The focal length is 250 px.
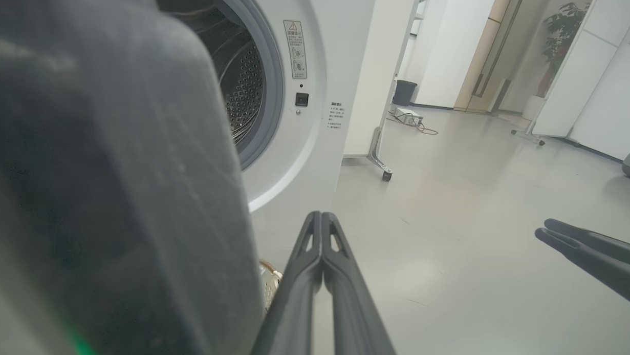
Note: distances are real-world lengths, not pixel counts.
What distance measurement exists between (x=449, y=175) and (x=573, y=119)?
9.503 feet

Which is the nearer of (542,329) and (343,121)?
(343,121)

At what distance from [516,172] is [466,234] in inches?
43.77

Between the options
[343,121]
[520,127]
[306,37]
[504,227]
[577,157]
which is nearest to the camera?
[306,37]

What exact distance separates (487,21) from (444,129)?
61.66 inches

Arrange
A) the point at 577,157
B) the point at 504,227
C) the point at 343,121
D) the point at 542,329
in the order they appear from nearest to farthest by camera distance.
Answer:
the point at 343,121, the point at 542,329, the point at 504,227, the point at 577,157

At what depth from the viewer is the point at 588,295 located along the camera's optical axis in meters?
0.75

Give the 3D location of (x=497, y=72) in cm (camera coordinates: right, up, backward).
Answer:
(241.4, 138.7, -331.8)

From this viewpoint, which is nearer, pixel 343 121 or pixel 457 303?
pixel 343 121

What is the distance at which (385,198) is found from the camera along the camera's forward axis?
1.11m

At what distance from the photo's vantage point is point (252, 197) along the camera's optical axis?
1.603 ft

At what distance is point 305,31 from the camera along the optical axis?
14.80 inches

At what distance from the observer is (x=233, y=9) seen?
33.5 centimetres

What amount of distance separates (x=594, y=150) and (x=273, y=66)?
4234 millimetres

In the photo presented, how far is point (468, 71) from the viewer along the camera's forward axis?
10.310 ft

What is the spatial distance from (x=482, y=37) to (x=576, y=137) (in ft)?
5.65

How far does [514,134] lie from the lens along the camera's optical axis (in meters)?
2.86

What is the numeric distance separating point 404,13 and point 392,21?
57mm

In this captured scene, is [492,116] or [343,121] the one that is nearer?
[343,121]

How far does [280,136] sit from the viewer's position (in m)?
0.46

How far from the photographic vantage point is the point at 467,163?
1690 millimetres

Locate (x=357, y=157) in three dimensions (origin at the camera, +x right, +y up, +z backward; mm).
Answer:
(247, 113, -1473)

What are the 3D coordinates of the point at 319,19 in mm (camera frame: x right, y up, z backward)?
(7, 224, -364)
